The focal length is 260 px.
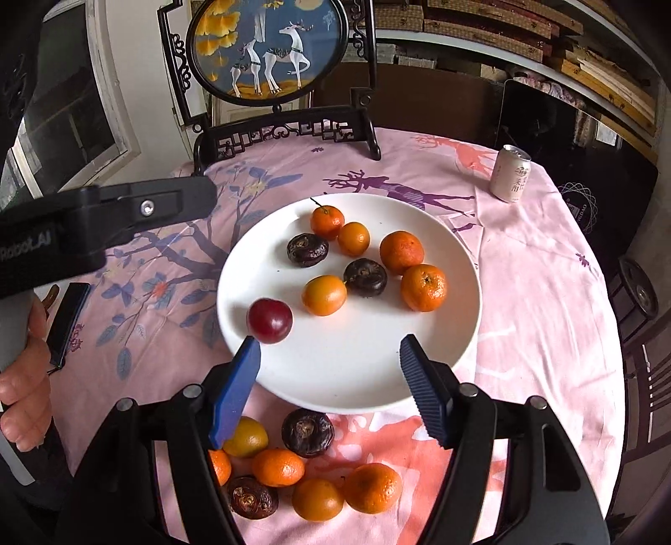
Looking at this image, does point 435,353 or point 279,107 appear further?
point 279,107

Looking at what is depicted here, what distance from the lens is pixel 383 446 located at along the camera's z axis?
16.5 centimetres

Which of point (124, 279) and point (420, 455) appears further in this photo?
point (124, 279)

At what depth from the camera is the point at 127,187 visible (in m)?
0.059

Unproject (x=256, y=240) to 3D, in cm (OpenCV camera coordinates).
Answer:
(-8.6, -3.8, 28.2)

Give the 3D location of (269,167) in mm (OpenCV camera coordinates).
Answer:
(-118, -201, 448)

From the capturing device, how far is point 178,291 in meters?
0.275

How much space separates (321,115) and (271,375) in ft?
1.551

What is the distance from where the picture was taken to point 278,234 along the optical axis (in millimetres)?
300

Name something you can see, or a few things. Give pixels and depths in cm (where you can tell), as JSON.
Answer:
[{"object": "orange kumquat", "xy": [324, 294], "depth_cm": 22.0}, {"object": "pink tablecloth", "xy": [537, 302], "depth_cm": 22.7}, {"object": "dark wrinkled fruit", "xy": [365, 277], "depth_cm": 23.8}, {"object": "can", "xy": [511, 179], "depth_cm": 32.3}, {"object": "framed deer screen", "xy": [269, 46]}]

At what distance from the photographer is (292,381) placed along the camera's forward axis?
0.634 feet

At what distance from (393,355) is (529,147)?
1111 millimetres

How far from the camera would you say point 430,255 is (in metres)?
0.269

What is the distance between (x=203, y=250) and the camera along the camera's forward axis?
32.0cm

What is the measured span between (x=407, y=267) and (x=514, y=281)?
14.5 cm

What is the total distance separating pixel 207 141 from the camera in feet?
1.474

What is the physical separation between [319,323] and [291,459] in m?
0.125

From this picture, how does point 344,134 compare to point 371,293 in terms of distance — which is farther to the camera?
point 344,134
